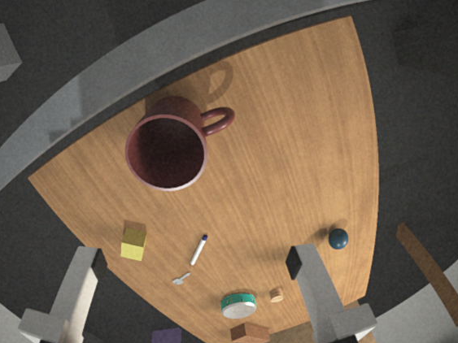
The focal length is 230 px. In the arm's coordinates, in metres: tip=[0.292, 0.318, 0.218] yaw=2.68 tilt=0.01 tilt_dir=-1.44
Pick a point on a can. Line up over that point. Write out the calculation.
Can: pixel (238, 305)
Spot straight below the gripper: (196, 135)
Error right in the image ≈ 0.092 m
Error up in the image ≈ -0.381 m
Image right, in the arm's axes = (cos(yaw), sin(yaw)) = (cos(2.68), sin(2.68)) = (-0.895, 0.445)
Image up, in the arm's axes = (-sin(yaw), cos(yaw)) = (-0.445, -0.895)
Move = error right × image right + error up × image up = 0.092 × (-0.895, 0.445) + (-0.381) × (-0.445, -0.895) = (0.087, 0.382) m
New position = tip + move = (0.292, 0.318) + (0.087, 0.382) = (0.379, 0.700) m
Distance to move = √(0.087² + 0.382²) = 0.392 m
Lined up before the move (within 0.02 m)? 0.392 ≥ 0.02, so no
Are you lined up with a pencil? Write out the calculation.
Pencil: pixel (198, 249)
Spot straight below the gripper: (196, 135)
Error right in the image ≈ 0.003 m
Error up in the image ≈ -0.213 m
Image right, in the arm's axes = (cos(yaw), sin(yaw)) = (cos(2.68), sin(2.68)) = (-0.895, 0.445)
Image up, in the arm's axes = (-sin(yaw), cos(yaw)) = (-0.445, -0.895)
Move = error right × image right + error up × image up = 0.003 × (-0.895, 0.445) + (-0.213) × (-0.445, -0.895) = (0.092, 0.192) m
New position = tip + move = (0.292, 0.318) + (0.092, 0.192) = (0.384, 0.510) m
Distance to move = √(0.092² + 0.192²) = 0.213 m
Lined up (within 0.02 m)? 0.213 ≥ 0.02, so no
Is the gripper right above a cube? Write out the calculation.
Cube: pixel (133, 244)
Spot straight below the gripper: (196, 135)
Error right in the image ≈ -0.104 m
Error up in the image ≈ -0.172 m
Image right, in the arm's axes = (cos(yaw), sin(yaw)) = (cos(2.68), sin(2.68)) = (-0.895, 0.445)
Image up, in the arm's axes = (-sin(yaw), cos(yaw)) = (-0.445, -0.895)
Move = error right × image right + error up × image up = -0.104 × (-0.895, 0.445) + (-0.172) × (-0.445, -0.895) = (0.170, 0.108) m
New position = tip + move = (0.292, 0.318) + (0.170, 0.108) = (0.462, 0.426) m
Distance to move = √(0.170² + 0.108²) = 0.201 m
Lined up (within 0.02 m)? 0.201 ≥ 0.02, so no
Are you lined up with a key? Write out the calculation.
Key: pixel (180, 280)
Spot straight below the gripper: (196, 135)
Error right in the image ≈ -0.037 m
Error up in the image ≈ -0.316 m
Image right, in the arm's axes = (cos(yaw), sin(yaw)) = (cos(2.68), sin(2.68)) = (-0.895, 0.445)
Image up, in the arm's axes = (-sin(yaw), cos(yaw)) = (-0.445, -0.895)
Move = error right × image right + error up × image up = -0.037 × (-0.895, 0.445) + (-0.316) × (-0.445, -0.895) = (0.174, 0.266) m
New position = tip + move = (0.292, 0.318) + (0.174, 0.266) = (0.466, 0.584) m
Distance to move = √(0.174² + 0.266²) = 0.318 m
Lined up (within 0.02 m)? 0.318 ≥ 0.02, so no
